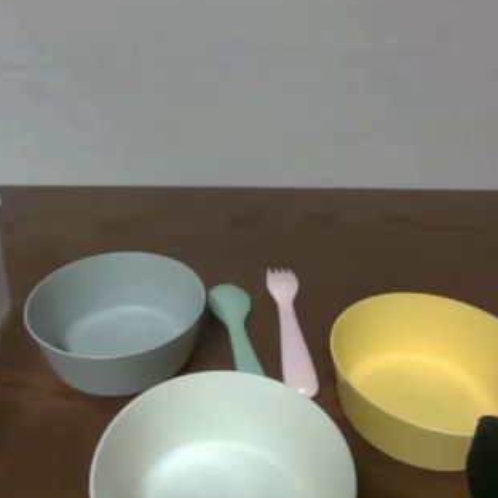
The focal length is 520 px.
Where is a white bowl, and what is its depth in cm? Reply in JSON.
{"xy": [222, 465], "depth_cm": 28.5}
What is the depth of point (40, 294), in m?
0.34
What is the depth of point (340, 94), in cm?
52.4
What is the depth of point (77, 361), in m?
0.30
